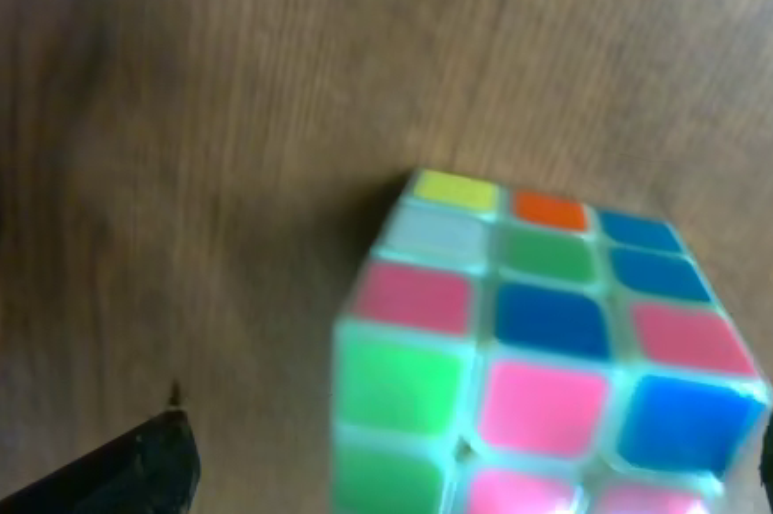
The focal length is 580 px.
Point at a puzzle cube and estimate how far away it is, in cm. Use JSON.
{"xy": [543, 341], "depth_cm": 7.5}
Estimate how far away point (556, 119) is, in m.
0.116
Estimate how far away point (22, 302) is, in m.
0.146
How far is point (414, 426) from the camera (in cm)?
7.8
